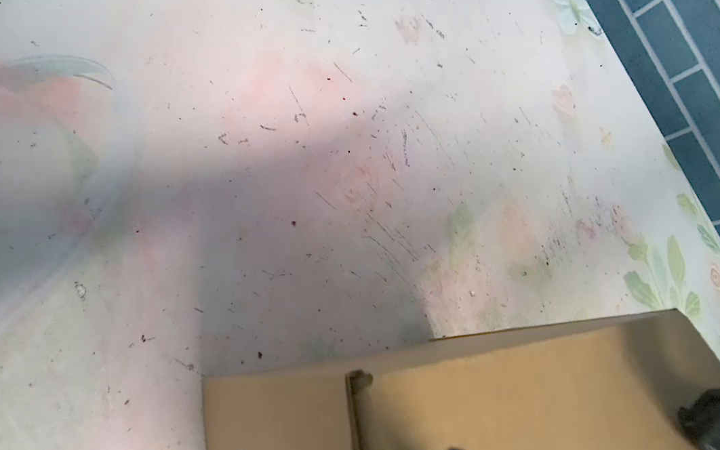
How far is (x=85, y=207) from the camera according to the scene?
0.219 metres

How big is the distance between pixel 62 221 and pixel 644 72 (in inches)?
26.34

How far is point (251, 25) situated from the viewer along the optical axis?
0.961ft

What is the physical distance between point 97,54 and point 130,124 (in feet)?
0.132

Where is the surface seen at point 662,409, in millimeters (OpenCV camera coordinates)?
(102, 58, 160)

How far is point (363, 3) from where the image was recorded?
13.83 inches

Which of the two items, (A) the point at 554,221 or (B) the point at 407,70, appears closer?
(B) the point at 407,70

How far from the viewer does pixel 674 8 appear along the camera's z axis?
550 millimetres

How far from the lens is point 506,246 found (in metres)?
0.365

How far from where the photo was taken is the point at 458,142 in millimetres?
366

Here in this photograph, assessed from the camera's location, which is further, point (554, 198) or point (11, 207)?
point (554, 198)

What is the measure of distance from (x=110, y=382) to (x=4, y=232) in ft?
0.260

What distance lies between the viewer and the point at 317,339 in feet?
0.871

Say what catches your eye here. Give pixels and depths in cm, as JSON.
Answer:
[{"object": "box", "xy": [521, 434], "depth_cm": 11.8}]

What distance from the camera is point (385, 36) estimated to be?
35.4 cm

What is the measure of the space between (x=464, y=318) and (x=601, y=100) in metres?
0.320

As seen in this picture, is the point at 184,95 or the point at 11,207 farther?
the point at 184,95

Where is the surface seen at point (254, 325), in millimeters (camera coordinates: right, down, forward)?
(-58, 51, 249)
